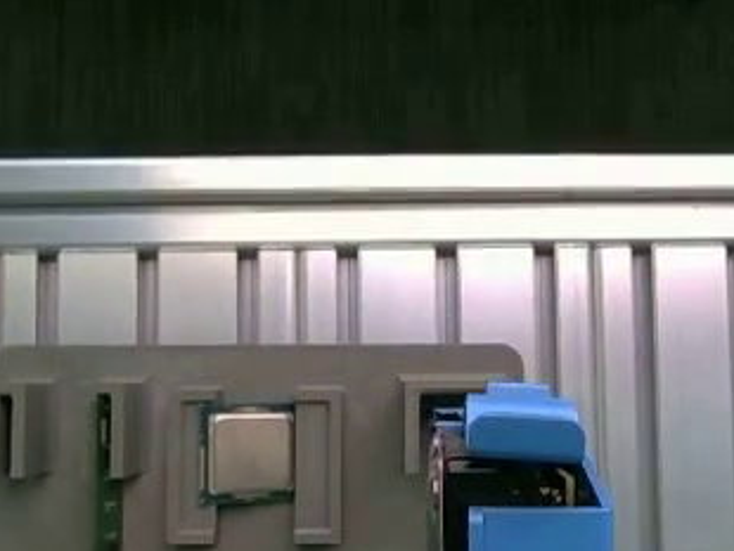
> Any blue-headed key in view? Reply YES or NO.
NO
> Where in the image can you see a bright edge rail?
(446, 178)
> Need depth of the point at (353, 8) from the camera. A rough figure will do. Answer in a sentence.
The photo places the point at (353, 8) at a depth of 4 feet.
